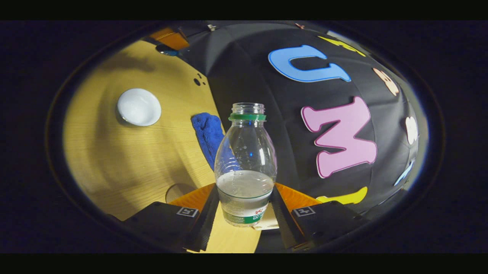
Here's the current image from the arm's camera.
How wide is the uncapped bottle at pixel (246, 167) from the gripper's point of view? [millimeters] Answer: About 58 millimeters
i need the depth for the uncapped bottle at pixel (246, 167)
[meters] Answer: About 0.099 meters
